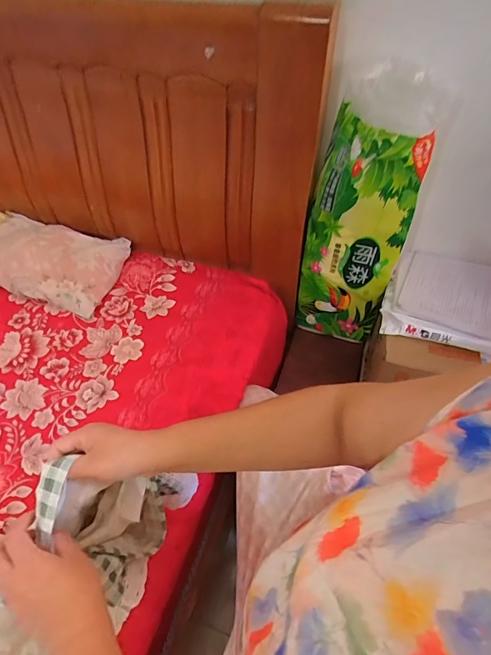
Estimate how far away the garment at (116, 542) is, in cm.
48.2
